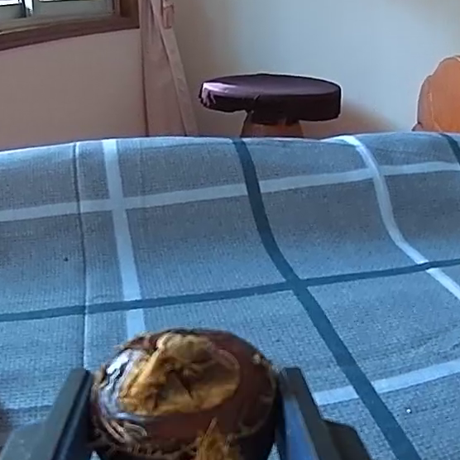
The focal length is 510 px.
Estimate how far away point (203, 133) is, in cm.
255.0
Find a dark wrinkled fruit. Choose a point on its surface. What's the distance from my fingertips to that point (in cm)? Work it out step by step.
Where the fingertips would meet: pixel (183, 385), depth ≈ 13.1 cm
Dark wrinkled fruit: pixel (182, 403), depth ≈ 9.9 cm
Forward = object depth - fingertip depth = 9.9 - 13.1 = -3.2 cm
Right of the fingertips ≈ 0.0 cm
Down from the fingertips ≈ -0.5 cm
Total distance = √(forward² + right² + down²) = √((-3.2)² + 0.0² + (-0.5)²) = 3.2 cm
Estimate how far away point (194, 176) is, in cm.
39.1
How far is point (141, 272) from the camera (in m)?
0.345
